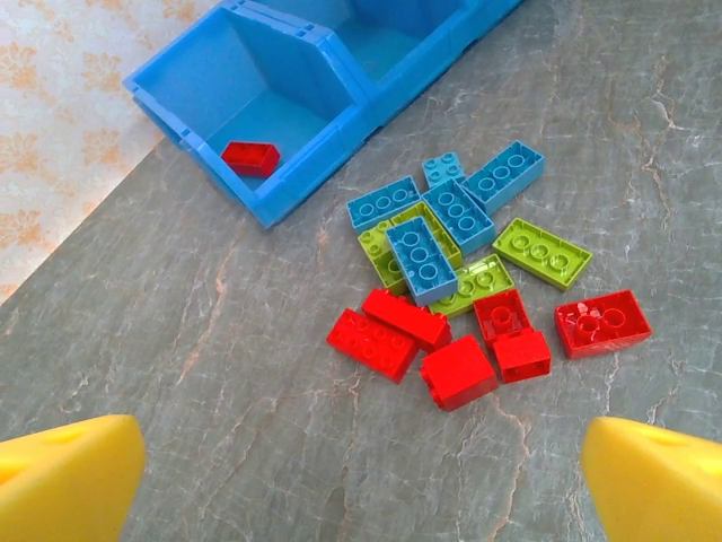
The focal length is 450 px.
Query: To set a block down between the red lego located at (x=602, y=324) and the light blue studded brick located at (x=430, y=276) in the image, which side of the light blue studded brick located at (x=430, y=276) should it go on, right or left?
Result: right
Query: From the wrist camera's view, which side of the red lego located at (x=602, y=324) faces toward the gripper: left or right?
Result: left
